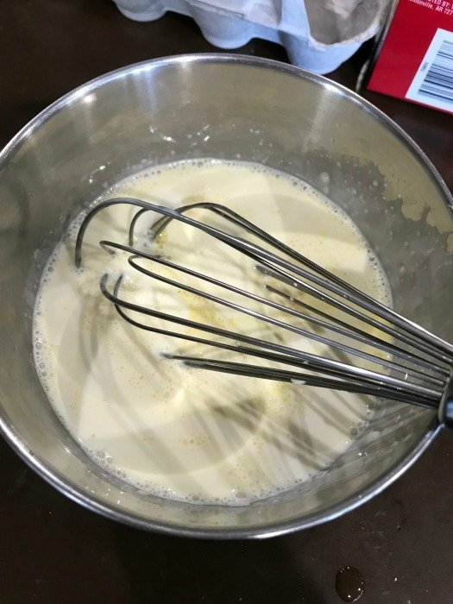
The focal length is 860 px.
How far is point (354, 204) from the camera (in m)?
0.429
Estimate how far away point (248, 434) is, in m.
0.383
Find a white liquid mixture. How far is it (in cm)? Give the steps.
Position in the image: (174, 396)
Endpoints: (172, 497), (221, 163)
Size in pixels = sqrt((221 - 172)**2 + (497 - 163)**2) = 338 px
Physical size ~ 15.5 cm
Distance from the camera = focal length * physical size / size in pixels = 860 * 15.5 / 338 = 39.4 cm
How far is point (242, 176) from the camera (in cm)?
44.1
